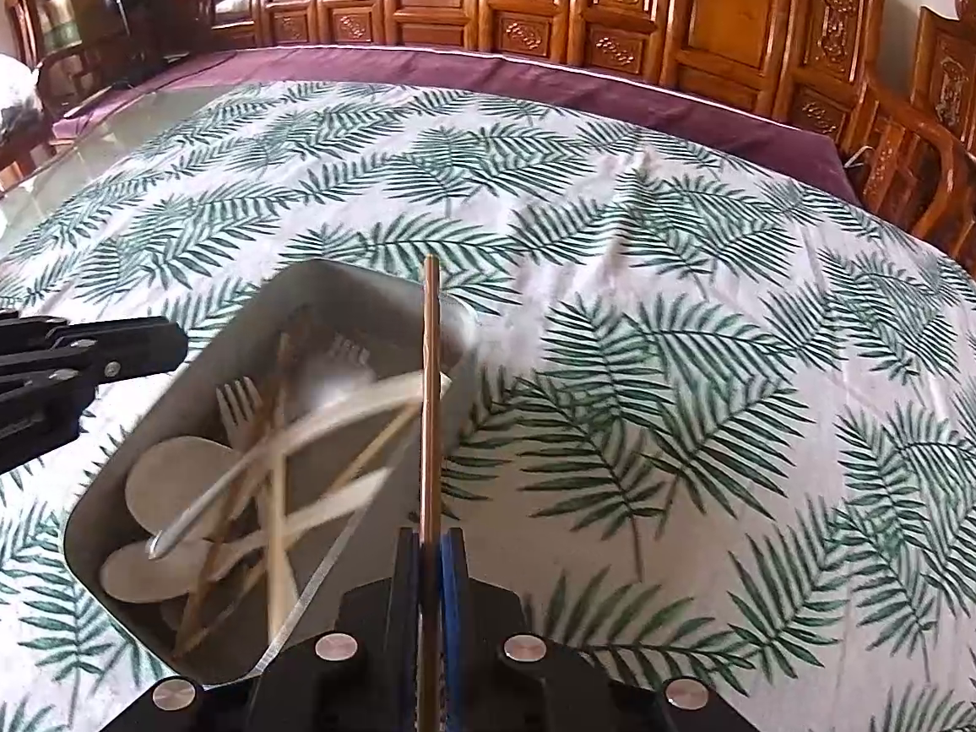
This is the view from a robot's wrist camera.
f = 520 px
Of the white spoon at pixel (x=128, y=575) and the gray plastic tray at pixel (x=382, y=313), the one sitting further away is the gray plastic tray.
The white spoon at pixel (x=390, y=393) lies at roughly 0.265 m from the camera.
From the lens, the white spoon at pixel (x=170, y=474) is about 0.229 m away.
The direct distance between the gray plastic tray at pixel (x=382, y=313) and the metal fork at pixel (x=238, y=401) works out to 0.092 m.
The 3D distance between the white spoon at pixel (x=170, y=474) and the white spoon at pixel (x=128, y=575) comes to 0.054 m.
